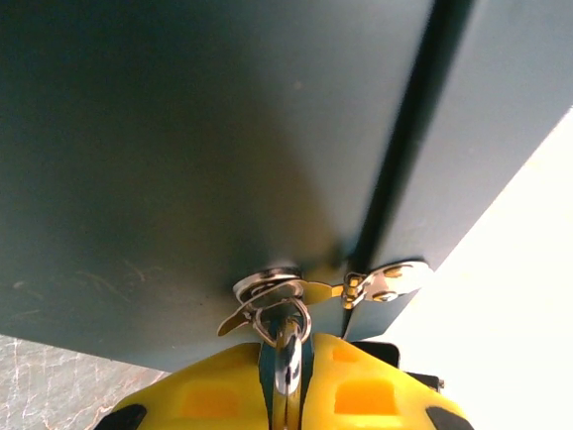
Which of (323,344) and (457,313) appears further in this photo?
(457,313)

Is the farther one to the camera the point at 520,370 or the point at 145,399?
the point at 520,370

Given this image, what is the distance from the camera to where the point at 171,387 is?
68mm

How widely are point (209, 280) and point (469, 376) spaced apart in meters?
0.64

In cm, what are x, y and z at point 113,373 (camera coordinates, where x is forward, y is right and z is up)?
(22.6, -10.2, -9.4)

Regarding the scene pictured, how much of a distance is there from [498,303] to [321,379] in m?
0.64

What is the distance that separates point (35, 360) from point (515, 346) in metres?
0.64

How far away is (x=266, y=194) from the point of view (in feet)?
0.19

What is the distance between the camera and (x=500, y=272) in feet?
2.04

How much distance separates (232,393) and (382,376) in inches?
1.09

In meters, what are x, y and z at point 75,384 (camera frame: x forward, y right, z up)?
(0.196, -0.108, -0.087)

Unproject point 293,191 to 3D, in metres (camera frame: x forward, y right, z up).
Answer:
(0.058, 0.001, 0.003)

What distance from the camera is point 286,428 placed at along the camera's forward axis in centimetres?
6.5

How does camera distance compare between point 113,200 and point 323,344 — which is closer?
point 113,200

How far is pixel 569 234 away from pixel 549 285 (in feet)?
0.29

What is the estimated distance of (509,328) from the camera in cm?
59.9

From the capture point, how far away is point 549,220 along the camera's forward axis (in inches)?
24.67

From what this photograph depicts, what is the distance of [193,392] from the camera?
0.07 metres

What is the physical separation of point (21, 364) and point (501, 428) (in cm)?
64.4

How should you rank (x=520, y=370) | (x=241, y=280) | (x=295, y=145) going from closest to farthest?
1. (x=295, y=145)
2. (x=241, y=280)
3. (x=520, y=370)

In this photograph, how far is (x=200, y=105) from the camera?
0.04m

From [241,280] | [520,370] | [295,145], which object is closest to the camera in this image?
[295,145]

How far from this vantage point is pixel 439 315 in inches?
24.38
